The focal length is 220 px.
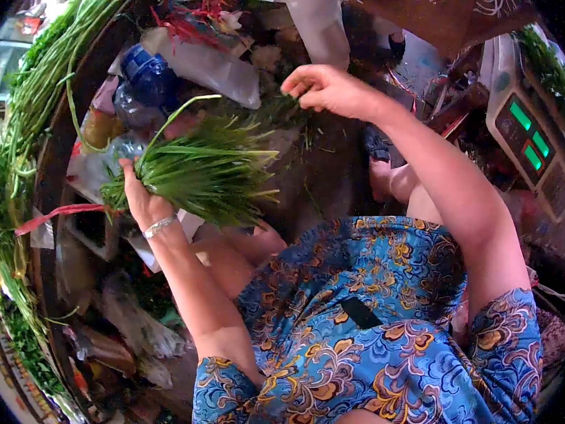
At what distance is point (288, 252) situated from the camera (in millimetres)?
468

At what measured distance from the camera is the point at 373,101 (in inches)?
8.51

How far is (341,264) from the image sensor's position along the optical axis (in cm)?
46.6

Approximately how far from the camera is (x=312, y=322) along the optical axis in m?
0.350

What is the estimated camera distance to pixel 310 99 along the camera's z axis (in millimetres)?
262

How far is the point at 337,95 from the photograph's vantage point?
238mm

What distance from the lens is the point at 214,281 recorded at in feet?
1.161
